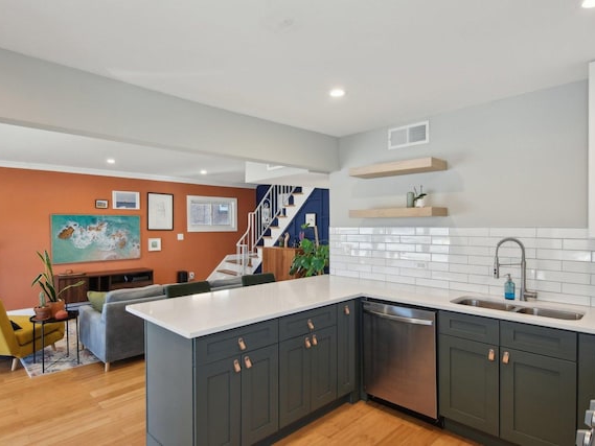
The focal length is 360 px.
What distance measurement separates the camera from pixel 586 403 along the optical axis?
2.05 meters

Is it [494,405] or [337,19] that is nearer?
[337,19]

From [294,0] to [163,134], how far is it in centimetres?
145

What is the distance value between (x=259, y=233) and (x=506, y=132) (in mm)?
6333

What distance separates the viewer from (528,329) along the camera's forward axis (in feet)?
7.30

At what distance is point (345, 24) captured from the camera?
5.77 feet

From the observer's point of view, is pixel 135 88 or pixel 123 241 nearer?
pixel 135 88

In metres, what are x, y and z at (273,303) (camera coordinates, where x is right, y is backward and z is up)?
(-0.18, -2.63, -0.60)

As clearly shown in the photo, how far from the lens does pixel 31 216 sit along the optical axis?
5956 mm

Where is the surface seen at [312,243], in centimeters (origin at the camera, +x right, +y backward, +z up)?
(23, -568, -33)

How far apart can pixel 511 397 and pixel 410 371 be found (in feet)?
2.21

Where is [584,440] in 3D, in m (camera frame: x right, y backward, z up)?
(0.80, -1.02, -0.61)

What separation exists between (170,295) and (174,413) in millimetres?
1129

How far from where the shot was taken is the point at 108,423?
274cm

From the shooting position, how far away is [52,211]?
6178 mm

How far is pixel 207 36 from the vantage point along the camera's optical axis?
1838 millimetres

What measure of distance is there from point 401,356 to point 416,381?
0.20 m

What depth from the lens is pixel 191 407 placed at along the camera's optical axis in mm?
1979

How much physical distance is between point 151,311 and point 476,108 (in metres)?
2.99

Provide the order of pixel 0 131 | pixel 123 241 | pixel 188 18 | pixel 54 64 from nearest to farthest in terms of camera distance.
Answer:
pixel 188 18 → pixel 54 64 → pixel 0 131 → pixel 123 241

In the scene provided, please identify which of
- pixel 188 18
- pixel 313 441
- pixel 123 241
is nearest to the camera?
pixel 188 18

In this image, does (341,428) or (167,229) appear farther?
(167,229)

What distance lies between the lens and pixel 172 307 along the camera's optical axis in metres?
2.47
